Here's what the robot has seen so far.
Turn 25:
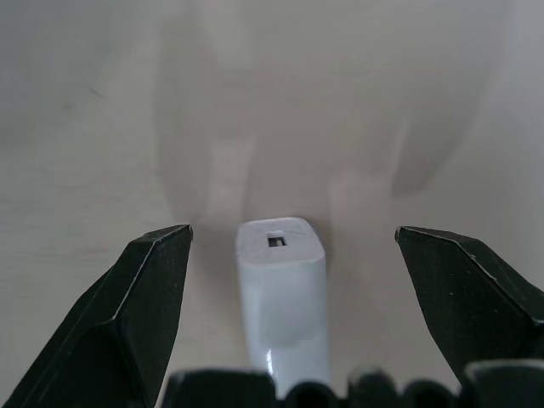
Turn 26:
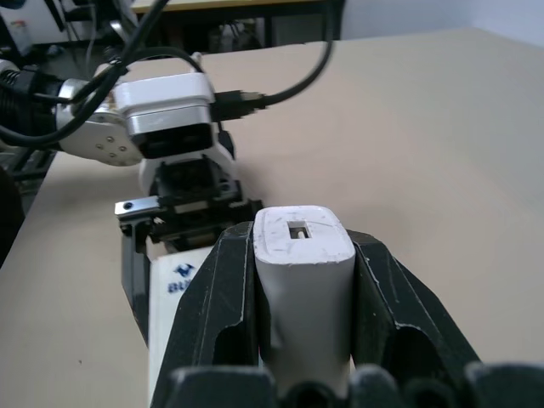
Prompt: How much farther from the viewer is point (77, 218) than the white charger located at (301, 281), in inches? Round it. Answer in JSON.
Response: {"answer_in": 8}

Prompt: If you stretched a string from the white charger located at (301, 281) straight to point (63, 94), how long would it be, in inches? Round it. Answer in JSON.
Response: {"answer_in": 10}

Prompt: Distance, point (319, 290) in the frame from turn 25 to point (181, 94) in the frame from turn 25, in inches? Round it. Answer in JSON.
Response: {"answer_in": 3}

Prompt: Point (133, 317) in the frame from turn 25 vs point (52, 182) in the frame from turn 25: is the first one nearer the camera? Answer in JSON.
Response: {"answer": true}

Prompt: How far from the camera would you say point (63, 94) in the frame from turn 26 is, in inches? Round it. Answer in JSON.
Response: {"answer_in": 10}

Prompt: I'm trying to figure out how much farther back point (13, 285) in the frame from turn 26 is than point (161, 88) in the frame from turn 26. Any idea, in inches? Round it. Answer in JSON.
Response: {"answer_in": 2}

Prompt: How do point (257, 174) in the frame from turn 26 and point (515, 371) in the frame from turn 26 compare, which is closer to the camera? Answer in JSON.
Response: {"answer": "point (515, 371) in the frame from turn 26"}

